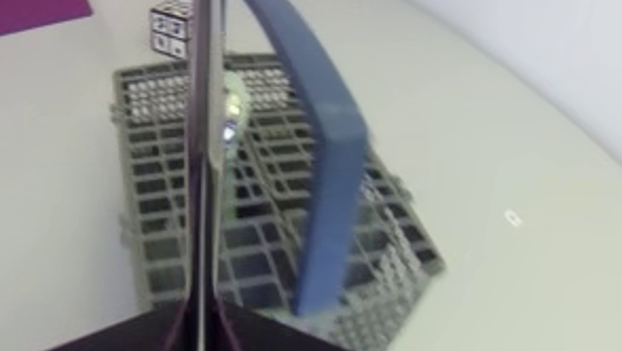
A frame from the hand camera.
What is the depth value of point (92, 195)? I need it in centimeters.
38.8
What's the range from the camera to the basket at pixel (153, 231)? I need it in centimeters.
22.7
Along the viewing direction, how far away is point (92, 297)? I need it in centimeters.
31.6
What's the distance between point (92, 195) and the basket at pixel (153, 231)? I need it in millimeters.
197
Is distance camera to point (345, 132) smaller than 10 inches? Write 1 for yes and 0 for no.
1
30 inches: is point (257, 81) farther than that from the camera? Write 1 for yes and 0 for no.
0
